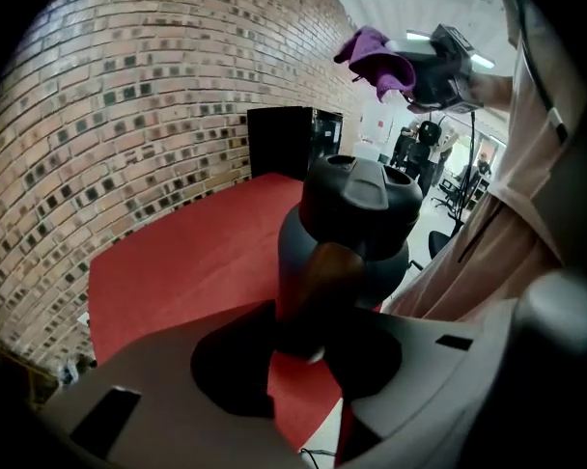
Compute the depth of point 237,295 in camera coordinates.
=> Roughly 23.5 cm.
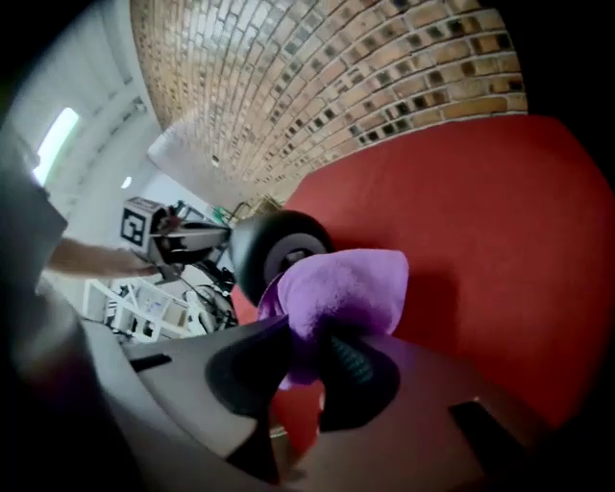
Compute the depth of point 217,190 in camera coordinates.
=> Roughly 275.7 cm.
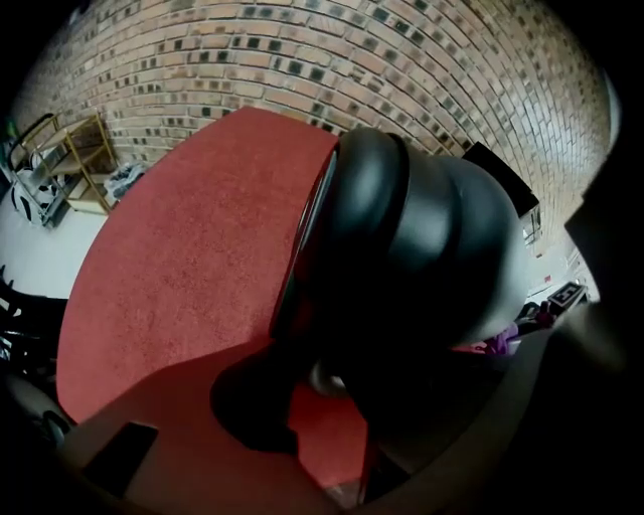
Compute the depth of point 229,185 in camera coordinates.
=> Roughly 14.9 cm.
